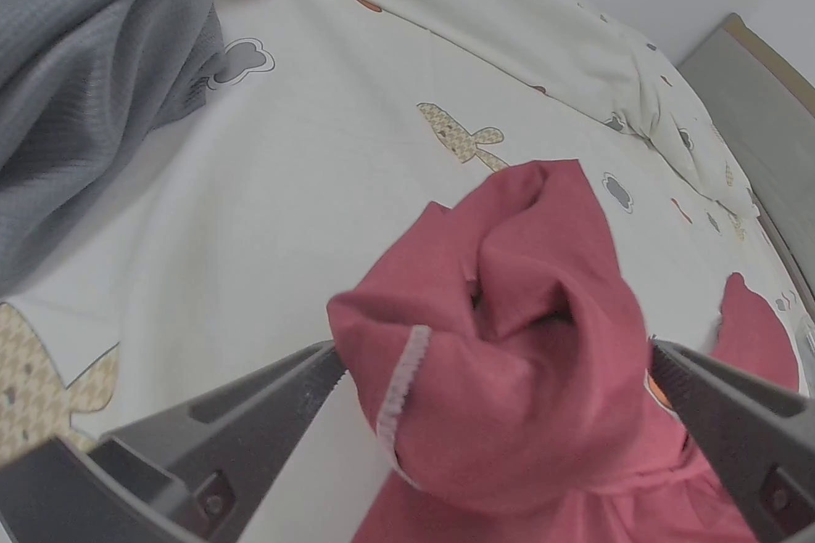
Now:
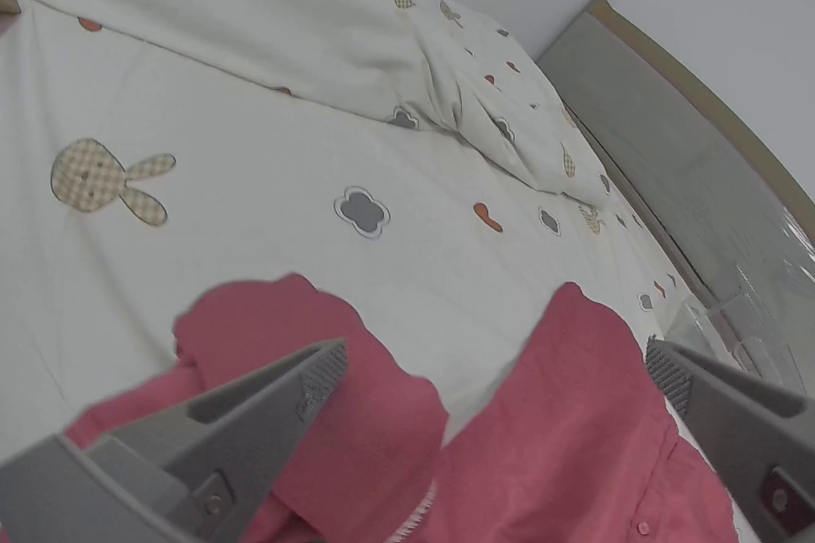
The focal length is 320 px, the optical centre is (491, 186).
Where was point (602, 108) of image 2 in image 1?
[735, 125]
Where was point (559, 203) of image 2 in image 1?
[716, 209]
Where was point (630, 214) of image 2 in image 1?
[761, 229]
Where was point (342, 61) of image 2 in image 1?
[579, 70]
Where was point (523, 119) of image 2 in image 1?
[696, 131]
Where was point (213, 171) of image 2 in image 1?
[529, 147]
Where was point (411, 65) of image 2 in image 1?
[629, 79]
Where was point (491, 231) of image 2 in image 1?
[686, 221]
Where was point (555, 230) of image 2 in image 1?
[718, 231]
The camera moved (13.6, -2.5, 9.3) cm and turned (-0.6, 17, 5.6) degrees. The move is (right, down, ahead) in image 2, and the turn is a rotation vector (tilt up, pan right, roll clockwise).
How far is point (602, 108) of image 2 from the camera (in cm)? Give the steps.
Same point in image 1: (735, 125)
Lens distortion: too large to triangulate
Depth by eye ≈ 105.1 cm
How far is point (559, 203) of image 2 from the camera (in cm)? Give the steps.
Same point in image 1: (716, 209)
Lens distortion: too large to triangulate
Depth by eye ≈ 52.9 cm
